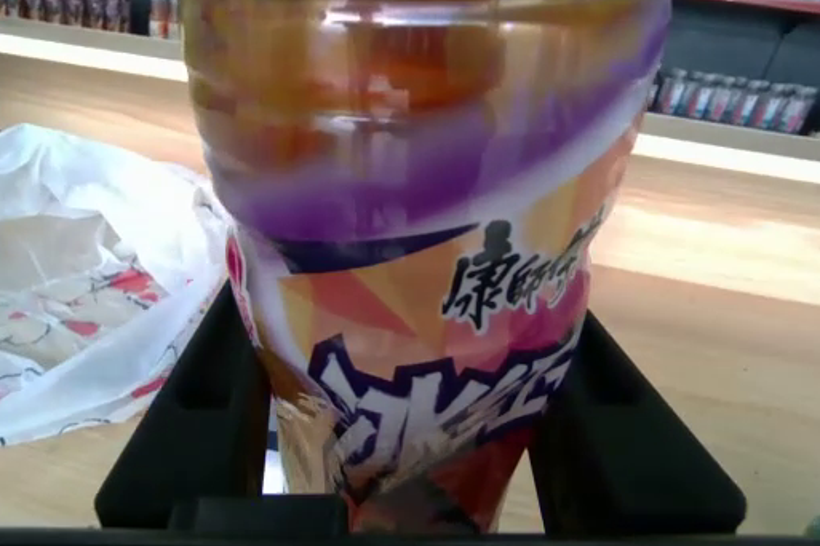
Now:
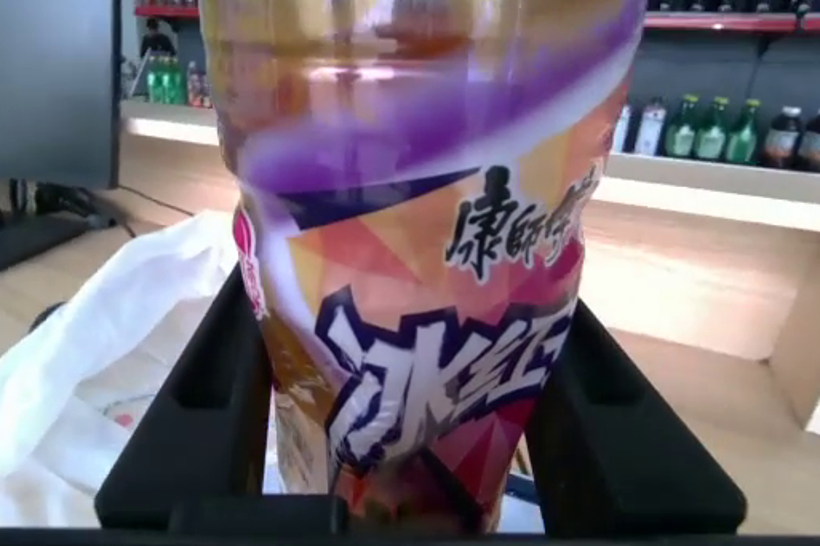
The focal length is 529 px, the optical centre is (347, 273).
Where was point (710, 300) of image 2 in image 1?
hidden
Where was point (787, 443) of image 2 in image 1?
hidden
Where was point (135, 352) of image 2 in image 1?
out of view
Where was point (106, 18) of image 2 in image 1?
out of view
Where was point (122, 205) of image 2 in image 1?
out of view
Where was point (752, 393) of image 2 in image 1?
hidden
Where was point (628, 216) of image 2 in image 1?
hidden
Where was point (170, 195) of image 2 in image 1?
out of view
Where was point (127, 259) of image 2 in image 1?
out of view
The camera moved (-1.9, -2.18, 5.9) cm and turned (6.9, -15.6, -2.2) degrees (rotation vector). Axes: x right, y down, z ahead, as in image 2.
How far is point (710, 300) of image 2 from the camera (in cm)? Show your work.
In image 1: hidden, so can't triangulate
Estimated depth: about 49.8 cm
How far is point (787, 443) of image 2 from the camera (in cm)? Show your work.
In image 1: hidden, so can't triangulate
Estimated depth: about 39.6 cm
